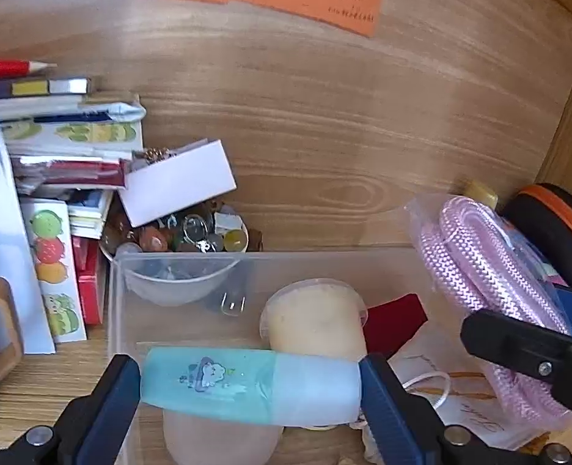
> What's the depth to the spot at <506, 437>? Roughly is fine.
15 centimeters
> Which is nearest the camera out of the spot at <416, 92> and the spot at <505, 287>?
The spot at <505, 287>
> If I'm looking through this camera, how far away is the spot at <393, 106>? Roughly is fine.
32 centimeters
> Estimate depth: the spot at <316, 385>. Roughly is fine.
10 centimeters
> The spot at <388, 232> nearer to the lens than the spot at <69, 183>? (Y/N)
N
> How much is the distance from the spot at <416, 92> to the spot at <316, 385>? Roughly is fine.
30 centimeters
